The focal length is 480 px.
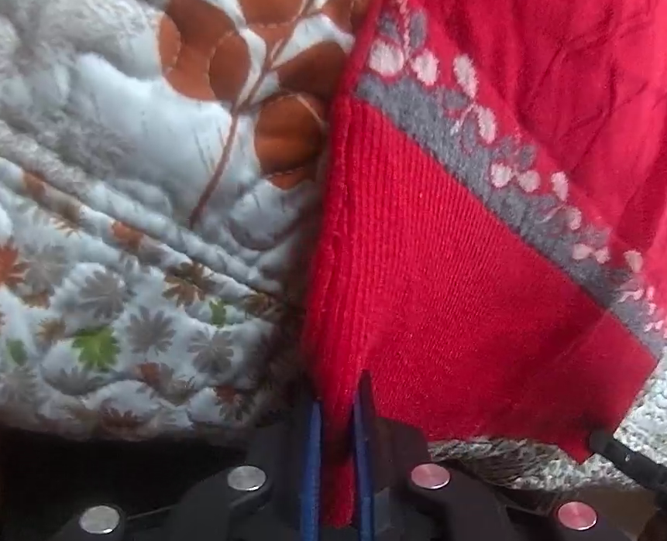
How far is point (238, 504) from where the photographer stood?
2.77 inches

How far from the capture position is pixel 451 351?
0.620 feet

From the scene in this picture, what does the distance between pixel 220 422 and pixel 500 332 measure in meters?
0.13

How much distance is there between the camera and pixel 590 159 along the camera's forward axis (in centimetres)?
18.5

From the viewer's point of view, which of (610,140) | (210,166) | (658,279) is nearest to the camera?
(210,166)

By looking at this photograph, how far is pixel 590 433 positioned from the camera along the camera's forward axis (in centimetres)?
33.3

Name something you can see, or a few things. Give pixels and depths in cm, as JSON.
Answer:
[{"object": "small red knit sweater", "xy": [529, 139], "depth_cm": 16.4}, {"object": "quilted bedspread", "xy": [24, 7], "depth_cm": 7.3}]

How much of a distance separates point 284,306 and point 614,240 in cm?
17.9

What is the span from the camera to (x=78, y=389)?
0.12m

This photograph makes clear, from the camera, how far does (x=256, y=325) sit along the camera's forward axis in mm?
137

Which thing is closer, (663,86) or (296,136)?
(296,136)

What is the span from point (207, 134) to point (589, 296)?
0.674ft

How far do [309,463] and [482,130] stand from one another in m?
0.12

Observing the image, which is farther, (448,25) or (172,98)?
(448,25)

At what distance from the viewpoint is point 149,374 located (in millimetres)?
126

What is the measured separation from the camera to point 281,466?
0.08 m

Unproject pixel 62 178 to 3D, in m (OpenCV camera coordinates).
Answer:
(-0.062, -0.021, 0.095)

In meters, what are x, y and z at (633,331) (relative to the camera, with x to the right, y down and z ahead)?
(0.201, 0.042, 0.273)
